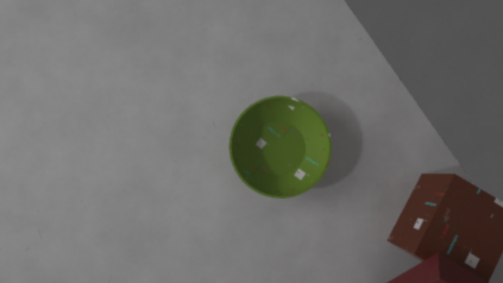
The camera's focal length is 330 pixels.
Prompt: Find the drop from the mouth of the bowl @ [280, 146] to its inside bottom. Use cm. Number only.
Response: 2.1

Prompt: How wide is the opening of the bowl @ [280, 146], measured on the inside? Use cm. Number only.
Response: 9.9

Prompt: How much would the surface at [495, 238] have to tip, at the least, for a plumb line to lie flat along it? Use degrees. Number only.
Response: 90

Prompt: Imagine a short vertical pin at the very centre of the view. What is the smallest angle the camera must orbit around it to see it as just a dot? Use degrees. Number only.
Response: 6

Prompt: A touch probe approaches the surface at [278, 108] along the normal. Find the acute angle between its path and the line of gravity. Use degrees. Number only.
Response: 42

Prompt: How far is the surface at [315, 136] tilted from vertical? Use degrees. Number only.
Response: 49

